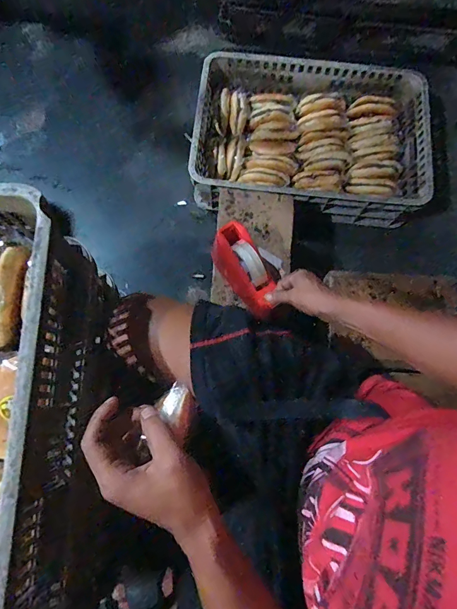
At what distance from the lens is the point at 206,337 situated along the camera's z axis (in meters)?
0.515

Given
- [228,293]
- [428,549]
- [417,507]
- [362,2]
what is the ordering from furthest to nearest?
[362,2] → [228,293] → [417,507] → [428,549]

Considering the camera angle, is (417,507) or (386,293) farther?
(386,293)

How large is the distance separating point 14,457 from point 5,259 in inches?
9.72

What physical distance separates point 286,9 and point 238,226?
715 mm

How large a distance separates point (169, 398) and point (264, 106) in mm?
945

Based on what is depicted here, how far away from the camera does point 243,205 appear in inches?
32.08

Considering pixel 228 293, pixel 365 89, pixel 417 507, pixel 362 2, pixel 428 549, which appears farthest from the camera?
pixel 365 89

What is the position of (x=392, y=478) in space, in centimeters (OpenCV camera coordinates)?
(12.4, 13.1, 26.9)

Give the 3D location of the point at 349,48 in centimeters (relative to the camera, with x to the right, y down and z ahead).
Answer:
(33.9, -71.9, 99.8)

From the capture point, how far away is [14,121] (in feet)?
3.531

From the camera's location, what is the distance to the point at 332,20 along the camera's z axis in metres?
0.969

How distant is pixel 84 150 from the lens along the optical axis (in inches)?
43.07

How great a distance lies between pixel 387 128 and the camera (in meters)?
0.978

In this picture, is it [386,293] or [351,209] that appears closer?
[386,293]

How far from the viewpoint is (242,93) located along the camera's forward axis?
1024 millimetres

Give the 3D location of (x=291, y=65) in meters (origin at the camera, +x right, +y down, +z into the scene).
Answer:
(0.178, -0.671, 0.998)

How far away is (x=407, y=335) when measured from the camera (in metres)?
0.478

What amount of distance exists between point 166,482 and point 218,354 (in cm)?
23.0

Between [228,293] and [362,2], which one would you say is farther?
[362,2]

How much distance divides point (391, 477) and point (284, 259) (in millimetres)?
567

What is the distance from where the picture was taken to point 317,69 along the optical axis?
100.6 cm

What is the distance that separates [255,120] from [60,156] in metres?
0.591
